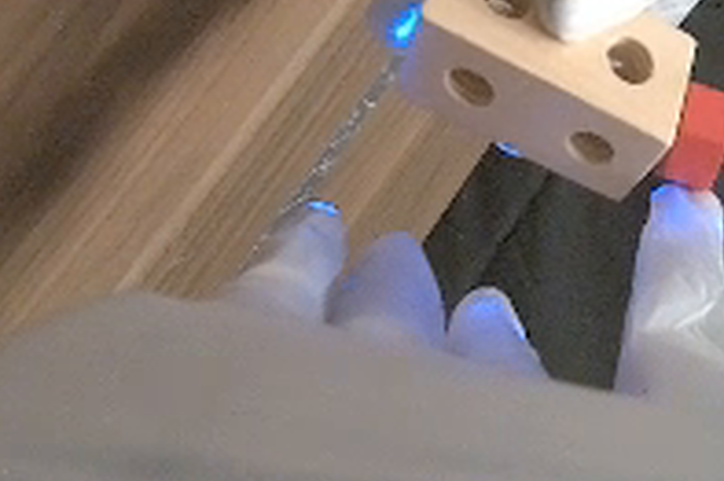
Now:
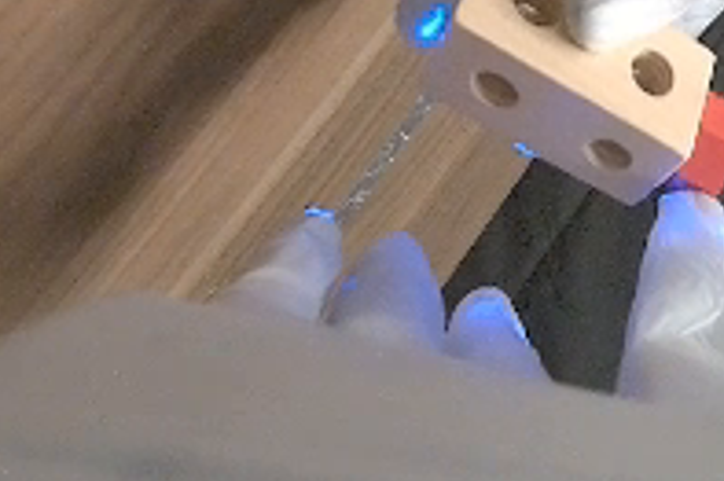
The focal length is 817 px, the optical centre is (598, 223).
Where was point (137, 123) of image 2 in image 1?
[94, 94]
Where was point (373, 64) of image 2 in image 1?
[332, 35]
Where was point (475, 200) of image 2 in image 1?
[443, 170]
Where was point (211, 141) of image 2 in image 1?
[170, 112]
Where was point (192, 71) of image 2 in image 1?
[148, 42]
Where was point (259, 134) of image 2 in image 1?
[219, 104]
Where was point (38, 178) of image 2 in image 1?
out of view
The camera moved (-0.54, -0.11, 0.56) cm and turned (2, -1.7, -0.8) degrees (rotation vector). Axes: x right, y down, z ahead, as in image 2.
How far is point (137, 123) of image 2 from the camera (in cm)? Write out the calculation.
Match in image 1: (94, 94)
Lens distortion: small, but non-square pixels can throw off triangulation
Estimated depth ≈ 23.1 cm
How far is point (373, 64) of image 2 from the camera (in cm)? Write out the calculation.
Match in image 1: (332, 35)
Lens distortion: small, but non-square pixels can throw off triangulation
Estimated depth ≈ 33.3 cm
